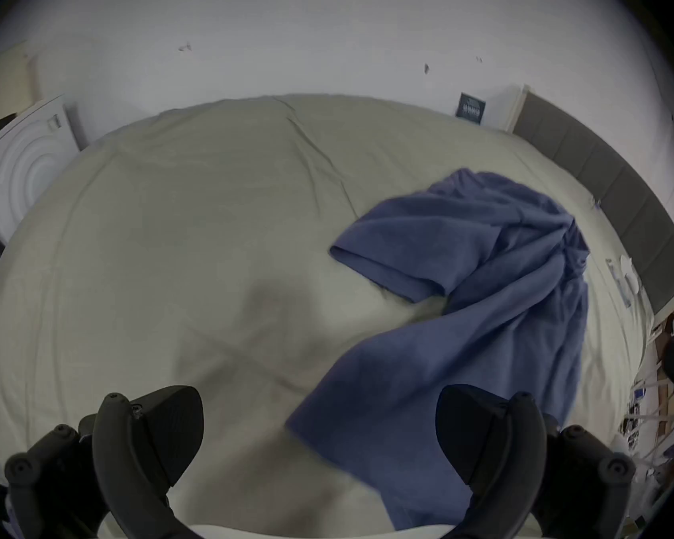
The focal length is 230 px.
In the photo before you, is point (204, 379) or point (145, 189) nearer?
point (204, 379)

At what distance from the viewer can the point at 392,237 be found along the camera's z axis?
16.9cm

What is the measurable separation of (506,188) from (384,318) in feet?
0.952

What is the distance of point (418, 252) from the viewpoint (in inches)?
6.34

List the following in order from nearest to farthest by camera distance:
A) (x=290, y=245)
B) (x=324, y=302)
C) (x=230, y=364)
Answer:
(x=230, y=364), (x=324, y=302), (x=290, y=245)

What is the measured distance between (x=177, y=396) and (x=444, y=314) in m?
0.157

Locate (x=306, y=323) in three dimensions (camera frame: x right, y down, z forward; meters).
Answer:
(-0.018, 0.032, 0.131)

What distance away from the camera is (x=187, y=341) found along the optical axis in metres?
0.114

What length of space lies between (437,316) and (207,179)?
0.261m

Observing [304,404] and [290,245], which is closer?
[304,404]

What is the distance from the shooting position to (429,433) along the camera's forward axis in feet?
0.309

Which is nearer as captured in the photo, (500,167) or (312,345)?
(312,345)

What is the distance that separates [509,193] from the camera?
0.821 feet

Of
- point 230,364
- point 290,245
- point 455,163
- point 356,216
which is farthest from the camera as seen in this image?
point 455,163

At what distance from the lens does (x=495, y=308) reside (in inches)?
5.24

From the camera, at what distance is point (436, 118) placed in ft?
1.572

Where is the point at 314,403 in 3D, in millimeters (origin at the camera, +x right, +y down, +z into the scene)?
(-11, 68, 102)

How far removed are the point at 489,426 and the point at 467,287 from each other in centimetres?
12.2

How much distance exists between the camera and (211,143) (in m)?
0.281

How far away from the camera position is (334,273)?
0.154 m

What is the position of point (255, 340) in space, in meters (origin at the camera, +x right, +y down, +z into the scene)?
(-0.047, 0.041, 0.121)

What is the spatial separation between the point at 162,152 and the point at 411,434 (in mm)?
467

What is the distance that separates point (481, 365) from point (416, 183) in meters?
0.199
